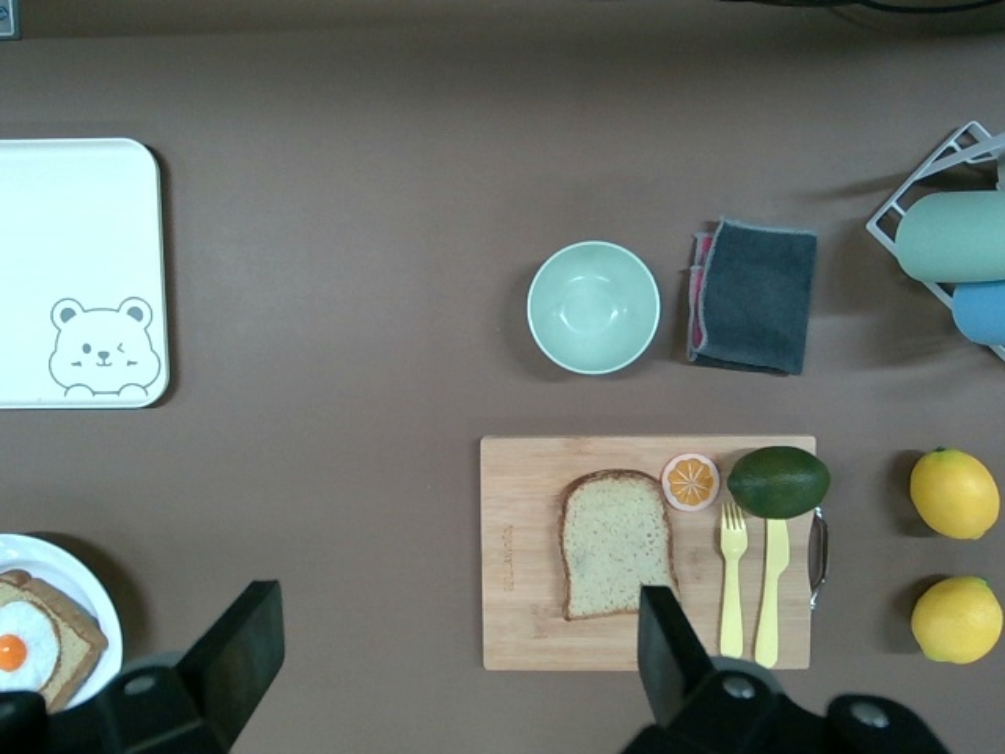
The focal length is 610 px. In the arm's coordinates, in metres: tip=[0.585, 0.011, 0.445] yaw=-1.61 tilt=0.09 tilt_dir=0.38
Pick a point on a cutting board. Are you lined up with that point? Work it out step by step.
Cutting board: at (528, 472)
Spot straight below the gripper: (508, 424)
Offset right in the picture ~ 0.020 m
Offset up in the picture ~ -0.046 m
Picture right, in the arm's axes = (cos(yaw), sin(yaw)) = (cos(-1.61), sin(-1.61)) = (-0.039, -0.999)
Picture up, in the arm's axes = (-sin(yaw), cos(yaw)) = (0.999, -0.039)
Move = offset right * picture right + offset up * picture up = 0.020 * (-0.039, -0.999) + (-0.046) * (0.999, -0.039) = (-0.047, -0.018) m
New position = tip + move = (0.585, 0.011) + (-0.047, -0.018) = (0.538, -0.007) m
Distance to move = sqrt((-0.047)**2 + (-0.018)**2) = 0.050 m
Lined up (within 0.02 m)? 0.050 >= 0.02, so no
